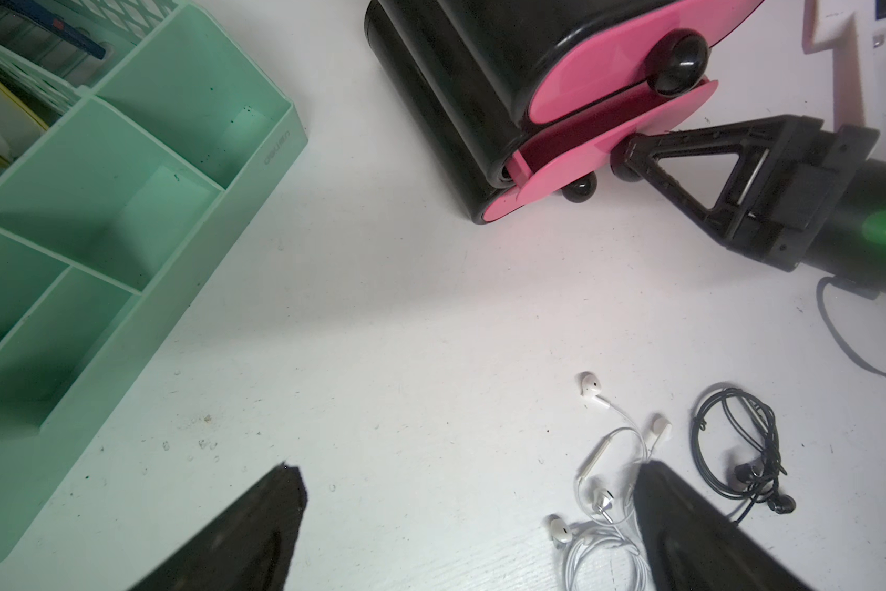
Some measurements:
How far are the fingers' ends from the open drawer @ <589, 144>?

19.8 cm

